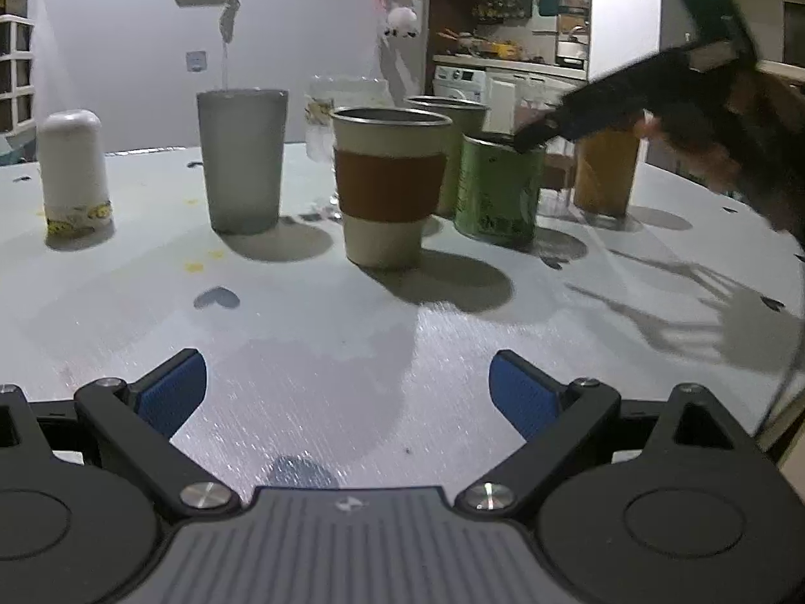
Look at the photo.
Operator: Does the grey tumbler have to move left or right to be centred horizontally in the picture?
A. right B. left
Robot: A
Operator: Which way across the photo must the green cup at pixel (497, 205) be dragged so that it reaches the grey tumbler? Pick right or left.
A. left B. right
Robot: A
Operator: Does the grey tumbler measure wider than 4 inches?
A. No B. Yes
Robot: A
